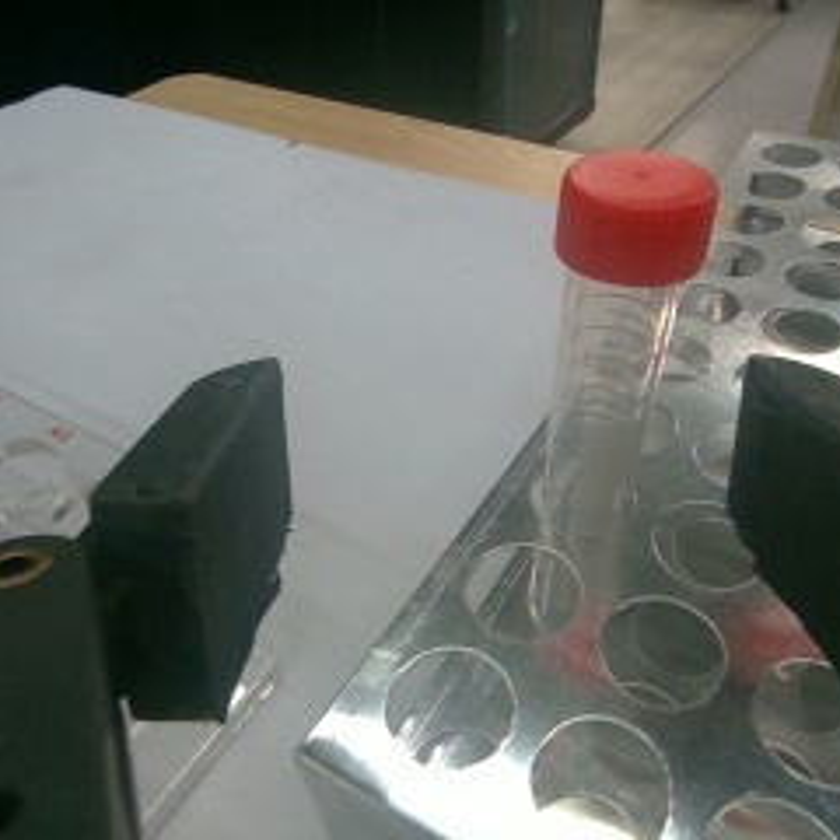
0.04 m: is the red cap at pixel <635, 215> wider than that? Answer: nope
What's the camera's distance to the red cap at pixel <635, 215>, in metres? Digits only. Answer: 0.096
